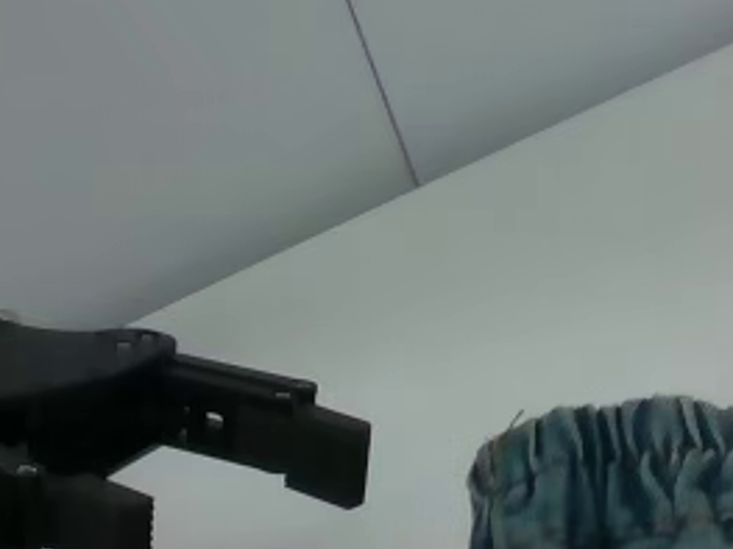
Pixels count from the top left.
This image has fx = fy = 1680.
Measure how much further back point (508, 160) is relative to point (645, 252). That's about 155 millimetres.
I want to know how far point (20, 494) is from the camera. The depth is 322 millimetres.
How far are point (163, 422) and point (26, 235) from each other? Just about 449 millimetres.
